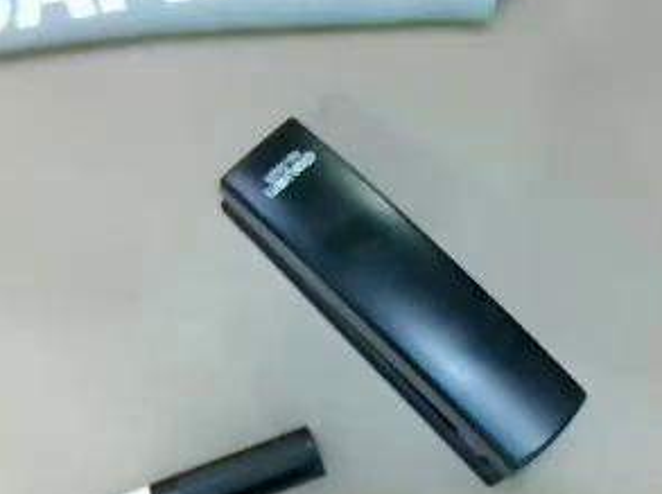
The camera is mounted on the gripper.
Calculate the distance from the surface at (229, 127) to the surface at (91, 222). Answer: 52 millimeters
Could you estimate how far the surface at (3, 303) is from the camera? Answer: 245 millimeters
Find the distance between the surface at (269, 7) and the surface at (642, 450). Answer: 181 millimeters
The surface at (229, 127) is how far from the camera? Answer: 259 millimeters
